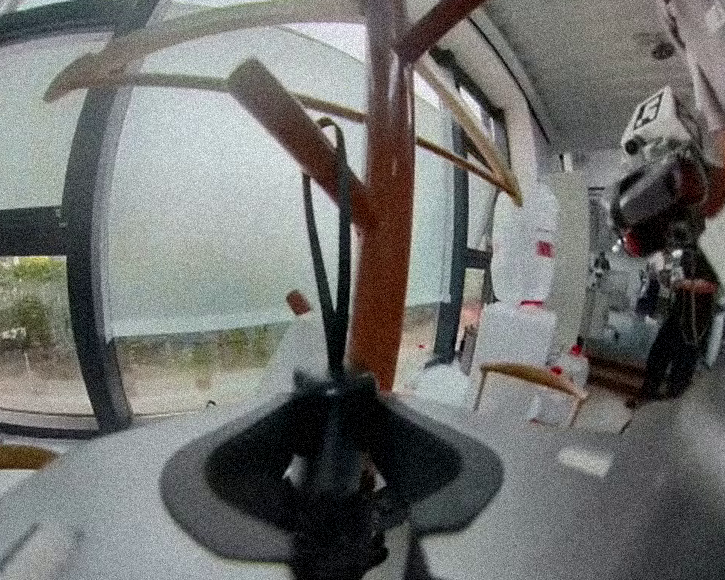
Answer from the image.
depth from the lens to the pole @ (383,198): 116 millimetres
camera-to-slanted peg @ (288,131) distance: 86 millimetres
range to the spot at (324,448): 94 millimetres
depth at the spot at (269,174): 705 millimetres
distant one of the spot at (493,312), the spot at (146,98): the spot at (493,312)
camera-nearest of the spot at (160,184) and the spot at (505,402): the spot at (160,184)
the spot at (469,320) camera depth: 1909 millimetres
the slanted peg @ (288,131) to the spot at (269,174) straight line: 766 millimetres
